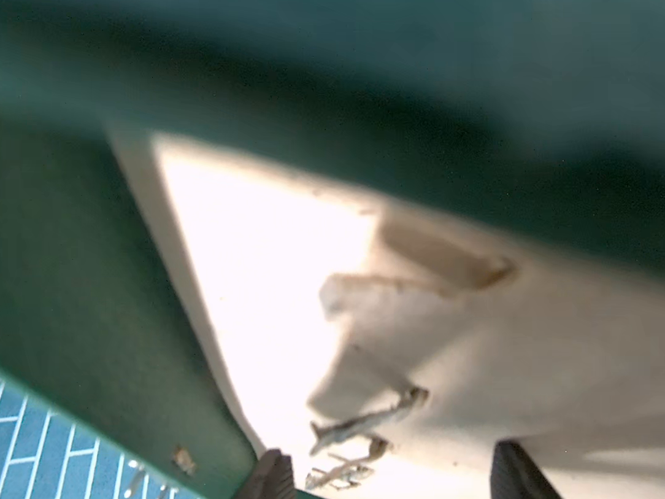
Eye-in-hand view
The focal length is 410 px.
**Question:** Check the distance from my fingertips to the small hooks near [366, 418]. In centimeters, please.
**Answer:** About 1.0 cm straight-line.

